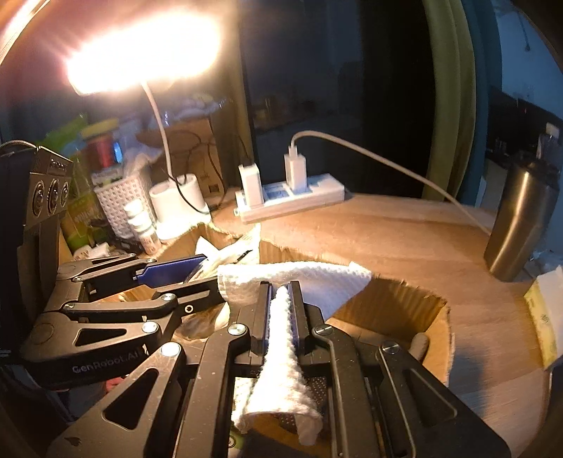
Range to pixel (401, 291), in centimetres?
Around 14.1 centimeters.

Identify whichever of pixel (226, 158) and pixel (167, 181) lies farther from the camera.
The farther one is pixel (226, 158).

For pixel (300, 308) and pixel (220, 109), which is farther from the camera?
Farther: pixel (220, 109)

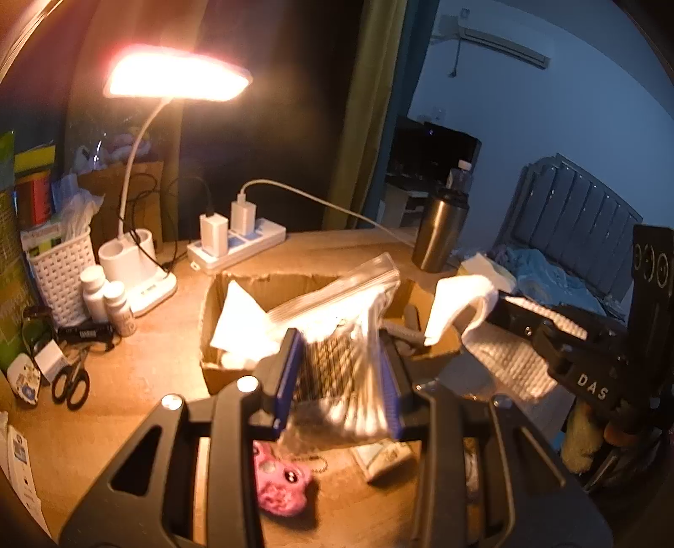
Range to pixel (405, 375), in centimetres?
Around 8.4 centimeters.

Identify whichever of pixel (474, 383) and pixel (299, 159) lies farther from the camera.
The farther one is pixel (299, 159).

For pixel (391, 253) and pixel (413, 162), which is farther from the camera?
Farther: pixel (413, 162)

